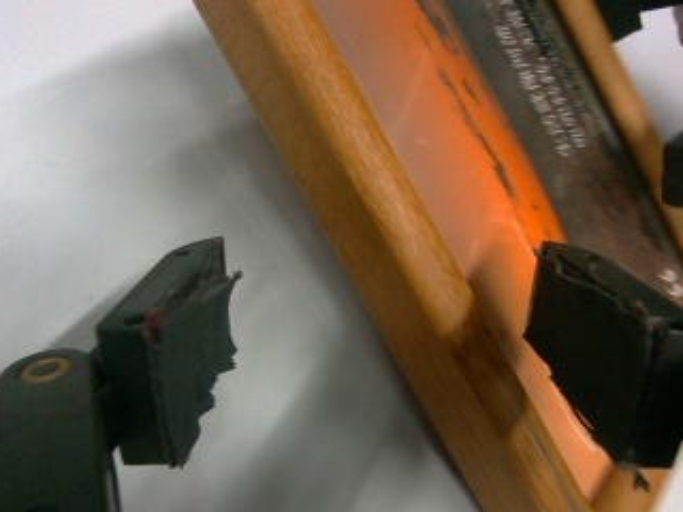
The camera's distance to point column 120, row 276 comes out to eleven centimetres.
Between point column 513, row 24 and point column 615, row 425, the one closer to the camera is point column 615, row 425.
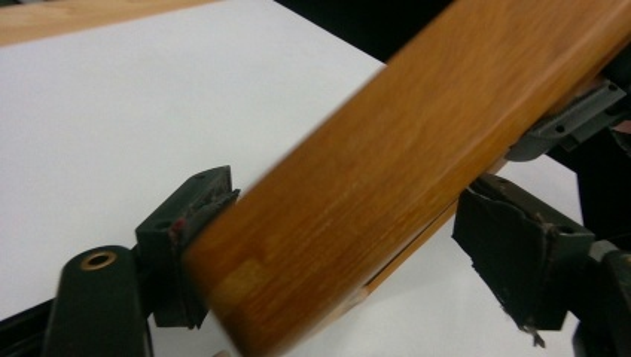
The camera's distance to point column 94, row 307 comes out to five centimetres.
Between point column 628, row 258 and point column 148, row 171, the one closer to the camera is point column 628, row 258.
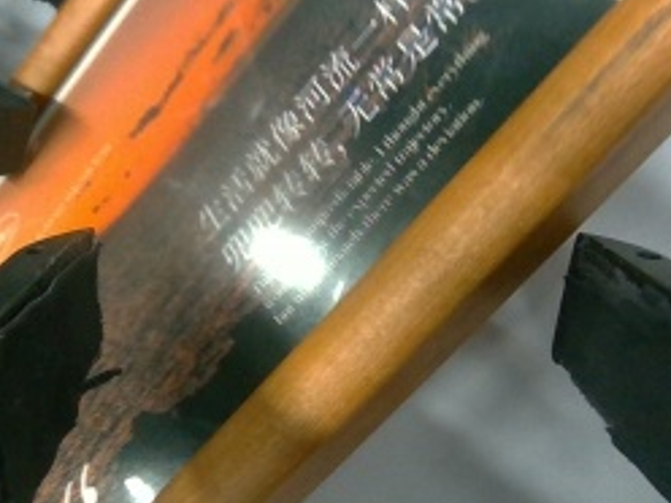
The camera's distance to point column 645, row 212 comes out to thirteen centimetres.
Between point column 423, row 31 and point column 623, row 98, the one closer to the camera is point column 623, row 98.
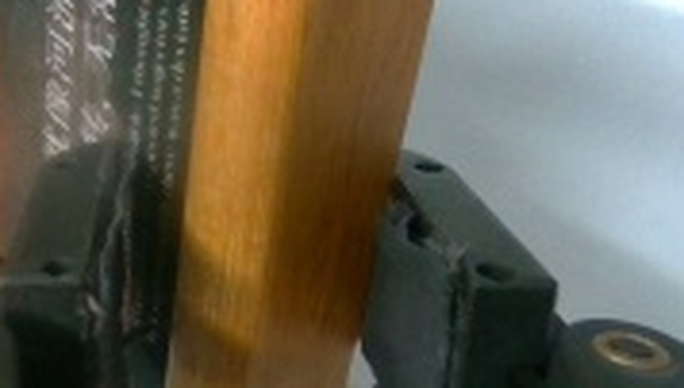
The camera's distance to point column 136, row 332 comes out to nine centimetres.
Between point column 655, row 59 and point column 217, row 109, the one closer to the camera is point column 217, row 109.
